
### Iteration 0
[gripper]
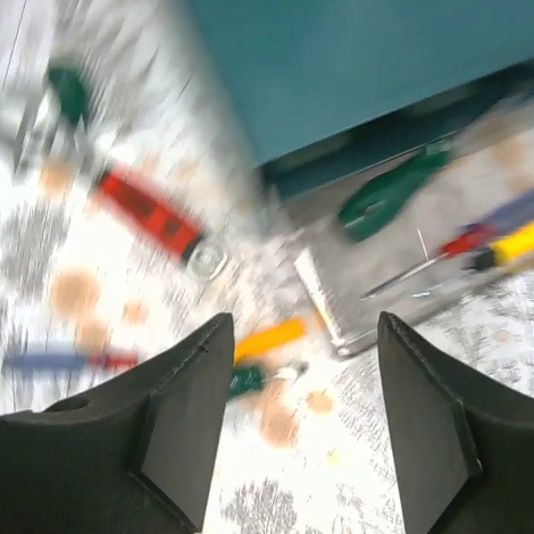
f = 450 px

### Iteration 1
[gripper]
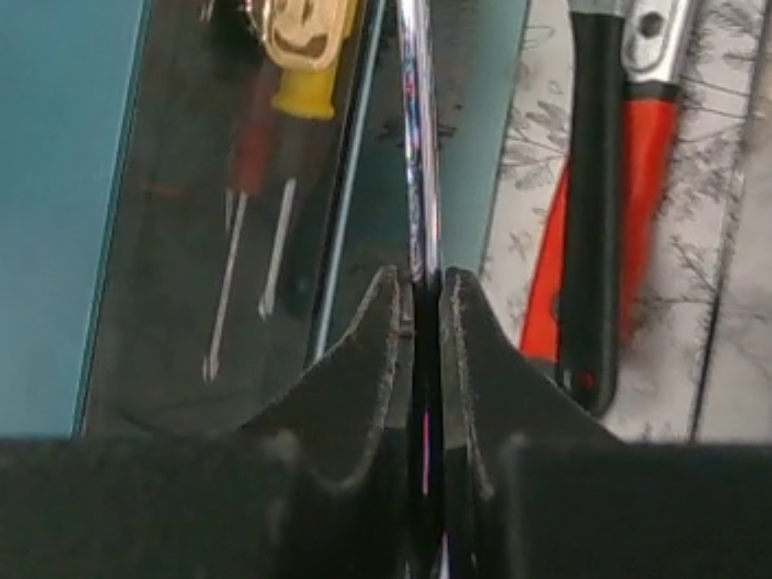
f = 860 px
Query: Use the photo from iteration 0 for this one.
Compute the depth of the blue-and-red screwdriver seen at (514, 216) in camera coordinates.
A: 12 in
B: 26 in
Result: A
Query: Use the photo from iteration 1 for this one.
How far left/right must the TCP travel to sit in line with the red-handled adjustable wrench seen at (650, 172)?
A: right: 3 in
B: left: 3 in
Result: A
